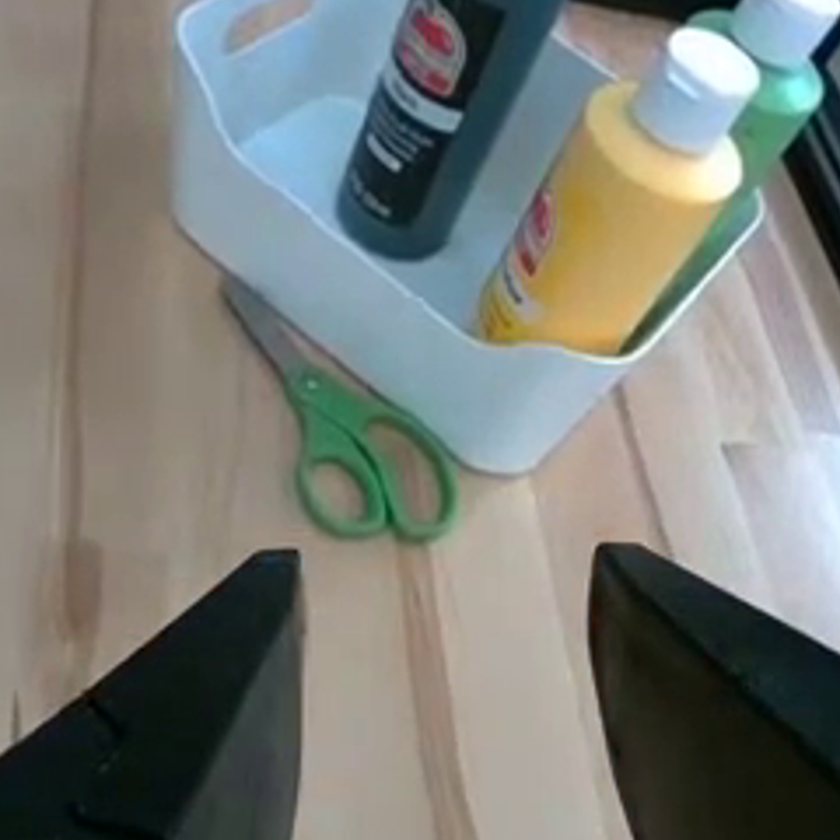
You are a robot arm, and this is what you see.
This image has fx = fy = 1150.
What is the longest measurement of the yellow bottle near (642, 180)?
(A) 10.0 cm (B) 14.5 cm
-> (A)
Set the gripper width for the yellow bottle near (642, 180): how wide is it?
(A) 14.3 cm (B) 8.1 cm (C) 4.5 cm (D) 2.6 cm
-> (C)
For the yellow bottle near (642, 180) and the white bin near (271, 96), whose distance to the camera is larger?
(A) the white bin (B) the yellow bottle
-> (A)
